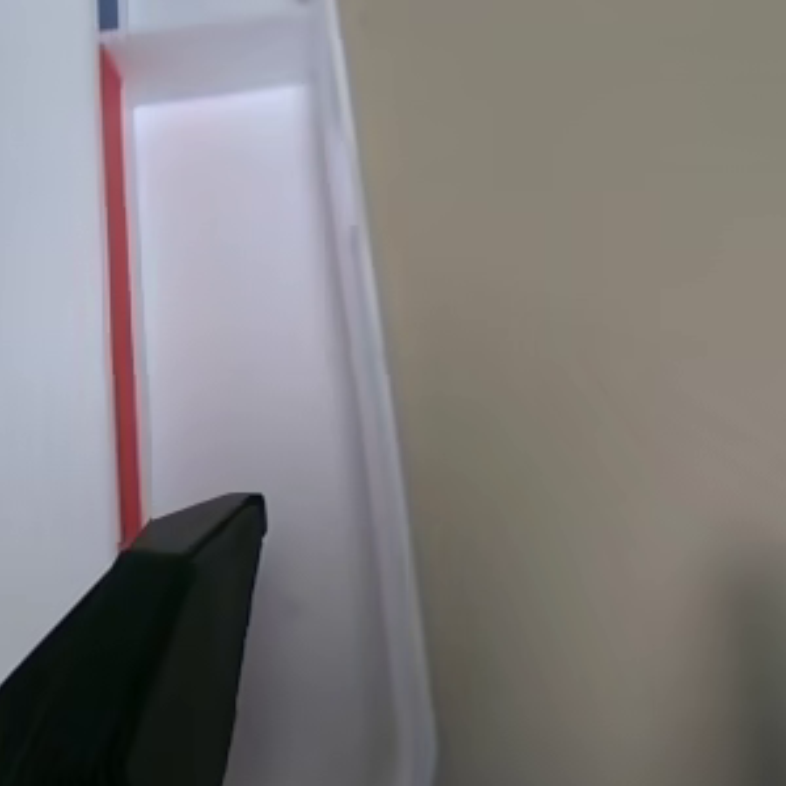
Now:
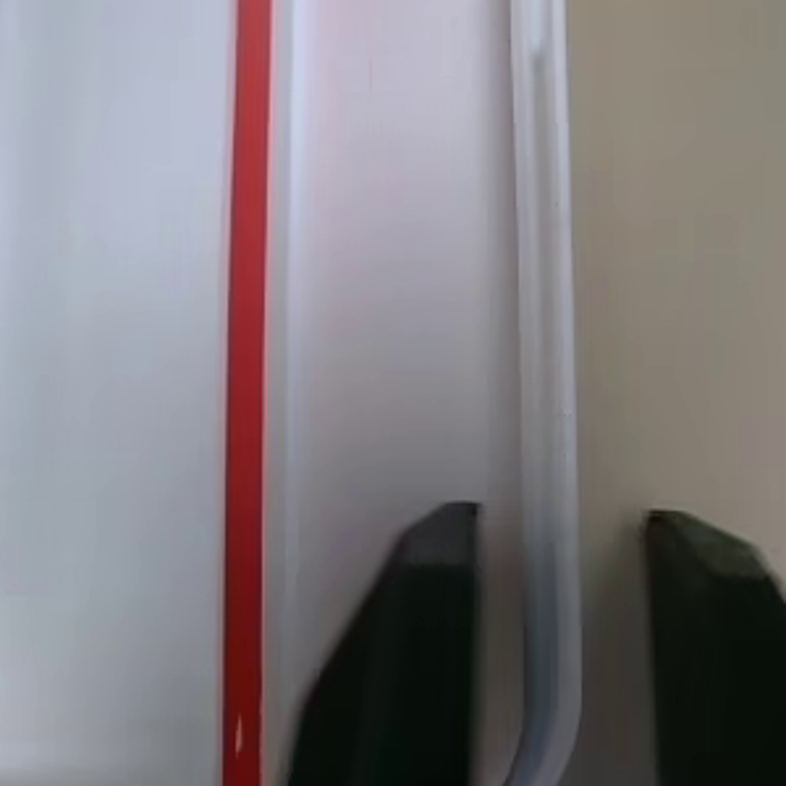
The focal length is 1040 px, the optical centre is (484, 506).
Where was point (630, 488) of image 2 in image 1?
out of view
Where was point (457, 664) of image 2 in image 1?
on the gripper
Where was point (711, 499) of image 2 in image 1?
out of view
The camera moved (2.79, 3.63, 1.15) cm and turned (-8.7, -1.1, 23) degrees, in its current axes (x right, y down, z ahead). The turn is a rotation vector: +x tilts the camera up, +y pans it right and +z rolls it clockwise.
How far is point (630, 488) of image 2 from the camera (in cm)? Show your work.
In image 1: out of view, so can't triangulate
Depth ~ 12.4 cm
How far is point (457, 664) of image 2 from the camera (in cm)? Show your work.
In image 1: it moves with the camera, so can't triangulate
Depth ~ 8.9 cm
